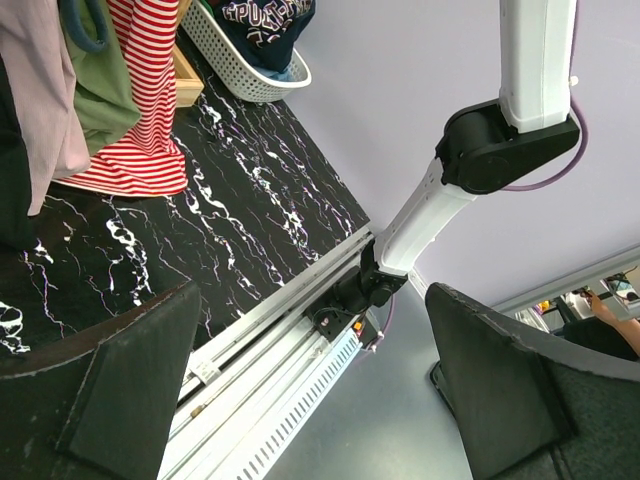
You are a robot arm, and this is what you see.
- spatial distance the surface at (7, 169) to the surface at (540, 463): 485 mm
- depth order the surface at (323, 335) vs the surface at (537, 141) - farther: The surface at (323, 335)
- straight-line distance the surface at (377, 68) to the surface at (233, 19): 315 mm
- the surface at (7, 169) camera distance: 384 mm
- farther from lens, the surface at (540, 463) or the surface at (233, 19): The surface at (233, 19)
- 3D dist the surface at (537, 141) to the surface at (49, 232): 541 mm
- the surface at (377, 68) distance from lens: 851 mm
